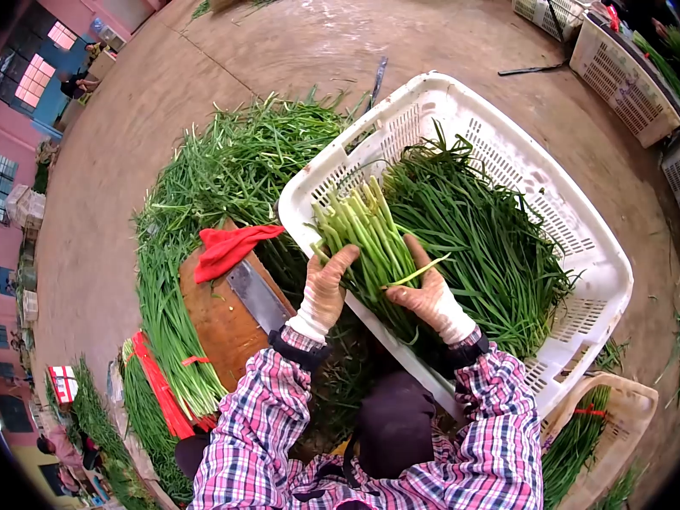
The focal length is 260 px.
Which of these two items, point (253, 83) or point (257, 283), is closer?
point (257, 283)

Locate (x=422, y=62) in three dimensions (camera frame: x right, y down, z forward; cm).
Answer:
(34.2, -80.4, 83.2)

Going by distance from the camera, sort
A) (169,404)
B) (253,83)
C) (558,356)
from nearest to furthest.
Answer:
1. (558,356)
2. (169,404)
3. (253,83)

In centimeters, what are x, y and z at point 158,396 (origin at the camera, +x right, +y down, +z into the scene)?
(-55.0, 43.7, 56.0)

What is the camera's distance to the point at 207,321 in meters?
0.558

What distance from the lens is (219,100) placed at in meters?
1.061

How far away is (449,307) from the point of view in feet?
1.114

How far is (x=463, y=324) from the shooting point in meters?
0.328

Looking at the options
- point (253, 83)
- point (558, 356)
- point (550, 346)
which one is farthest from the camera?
point (253, 83)

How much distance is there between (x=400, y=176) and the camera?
1.912ft

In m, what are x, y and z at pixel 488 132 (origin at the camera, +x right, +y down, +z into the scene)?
(0.318, -0.259, 0.448)

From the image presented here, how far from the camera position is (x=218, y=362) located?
53.7 cm

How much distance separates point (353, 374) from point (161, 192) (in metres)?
1.142

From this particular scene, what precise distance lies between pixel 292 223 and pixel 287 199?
0.048m

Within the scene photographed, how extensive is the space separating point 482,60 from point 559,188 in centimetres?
82.3

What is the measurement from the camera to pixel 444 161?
62.3 cm

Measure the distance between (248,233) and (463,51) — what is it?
1161mm

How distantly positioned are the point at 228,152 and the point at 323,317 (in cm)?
57.6

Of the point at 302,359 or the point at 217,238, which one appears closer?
the point at 302,359

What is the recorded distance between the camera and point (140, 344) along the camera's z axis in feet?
1.929

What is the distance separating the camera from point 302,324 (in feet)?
1.061

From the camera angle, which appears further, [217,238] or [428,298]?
[217,238]

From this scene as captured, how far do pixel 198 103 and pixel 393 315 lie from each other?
4.844 ft
